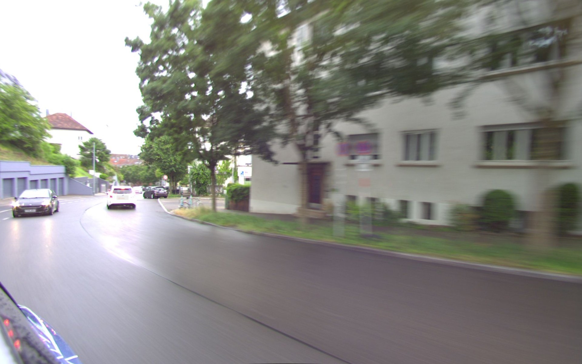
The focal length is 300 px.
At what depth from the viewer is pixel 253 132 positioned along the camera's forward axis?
37.7 ft

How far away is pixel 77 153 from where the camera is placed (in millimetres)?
70181

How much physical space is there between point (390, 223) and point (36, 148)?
168 feet

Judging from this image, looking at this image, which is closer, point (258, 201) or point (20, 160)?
point (258, 201)

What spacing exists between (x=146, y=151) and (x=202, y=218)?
110ft

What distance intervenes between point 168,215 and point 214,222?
5.51 m

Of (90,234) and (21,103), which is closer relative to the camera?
(90,234)

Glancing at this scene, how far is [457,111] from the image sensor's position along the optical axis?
10.7 metres

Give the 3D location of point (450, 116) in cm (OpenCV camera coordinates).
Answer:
(593, -226, 1091)

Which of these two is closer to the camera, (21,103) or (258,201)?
(258,201)

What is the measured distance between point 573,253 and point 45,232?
14.5 metres

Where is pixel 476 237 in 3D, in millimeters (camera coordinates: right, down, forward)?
(5437, 1584, 8661)

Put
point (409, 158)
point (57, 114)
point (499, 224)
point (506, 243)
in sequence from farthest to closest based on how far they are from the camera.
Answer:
point (57, 114)
point (409, 158)
point (499, 224)
point (506, 243)

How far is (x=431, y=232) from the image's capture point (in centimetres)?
968

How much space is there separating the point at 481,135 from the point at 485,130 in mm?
328

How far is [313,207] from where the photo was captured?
1573 centimetres

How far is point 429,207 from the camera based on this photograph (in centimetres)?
1160

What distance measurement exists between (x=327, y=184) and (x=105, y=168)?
77497mm

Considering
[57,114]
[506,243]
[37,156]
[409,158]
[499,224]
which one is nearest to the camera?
[506,243]

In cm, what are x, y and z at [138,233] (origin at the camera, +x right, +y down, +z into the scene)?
(-510, 174, 1041)

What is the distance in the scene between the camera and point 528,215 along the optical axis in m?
9.67

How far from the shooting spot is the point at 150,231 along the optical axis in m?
10.7

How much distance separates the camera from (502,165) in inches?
387
